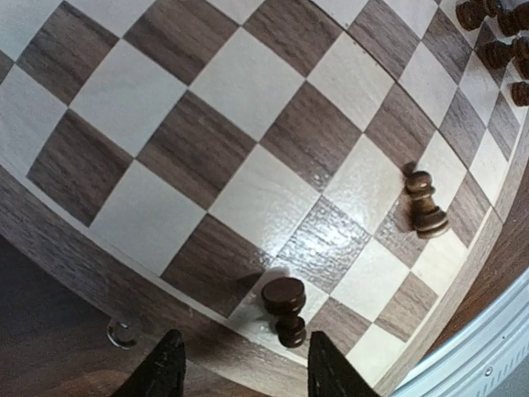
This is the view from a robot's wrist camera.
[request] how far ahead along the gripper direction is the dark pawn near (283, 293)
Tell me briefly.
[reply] Close to 0.015 m.
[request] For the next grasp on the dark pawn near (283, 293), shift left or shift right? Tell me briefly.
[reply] My answer: right.
